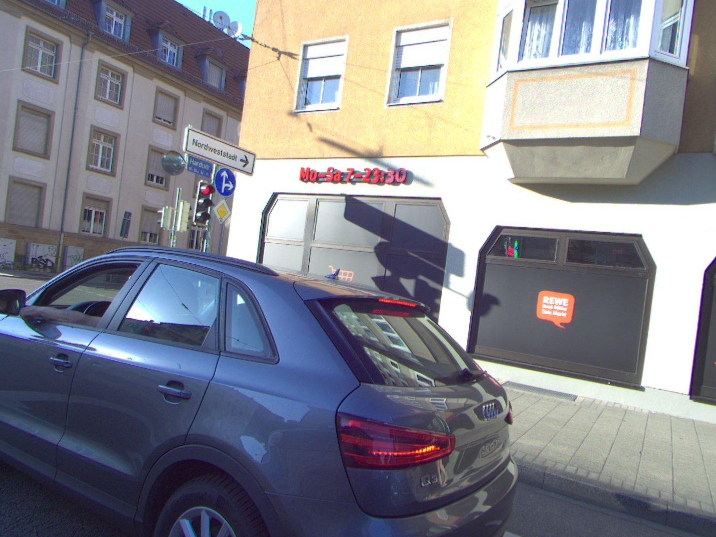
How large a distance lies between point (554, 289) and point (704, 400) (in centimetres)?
277

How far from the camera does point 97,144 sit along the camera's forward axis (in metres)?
26.7

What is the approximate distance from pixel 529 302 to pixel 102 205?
2500cm

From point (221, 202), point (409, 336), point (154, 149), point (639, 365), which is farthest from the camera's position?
point (154, 149)

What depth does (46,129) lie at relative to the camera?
24.6 metres

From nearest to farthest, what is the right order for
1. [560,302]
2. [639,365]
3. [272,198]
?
[639,365] < [560,302] < [272,198]

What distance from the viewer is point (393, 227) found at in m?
10.5

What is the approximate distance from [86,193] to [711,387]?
90.6 feet

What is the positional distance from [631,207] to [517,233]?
1.91 m

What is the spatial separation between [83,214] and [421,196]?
22273 mm

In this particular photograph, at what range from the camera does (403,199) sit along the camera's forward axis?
1050cm

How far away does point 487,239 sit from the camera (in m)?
9.42

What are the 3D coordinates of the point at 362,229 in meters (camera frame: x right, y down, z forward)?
(0.12, -0.82, 10.89)

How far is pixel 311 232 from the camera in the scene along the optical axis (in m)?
11.6

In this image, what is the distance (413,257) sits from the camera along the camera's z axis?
10.2m

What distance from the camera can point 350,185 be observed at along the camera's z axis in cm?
1111

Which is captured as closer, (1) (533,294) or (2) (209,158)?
(1) (533,294)

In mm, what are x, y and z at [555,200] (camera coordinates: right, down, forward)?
(3537, -1167, 8810)

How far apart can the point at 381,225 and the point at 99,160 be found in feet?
72.2

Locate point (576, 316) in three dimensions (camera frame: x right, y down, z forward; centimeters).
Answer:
(383, 81, 853)

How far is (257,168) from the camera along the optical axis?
12.6m

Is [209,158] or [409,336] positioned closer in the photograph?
[409,336]

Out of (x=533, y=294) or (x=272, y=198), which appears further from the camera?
(x=272, y=198)
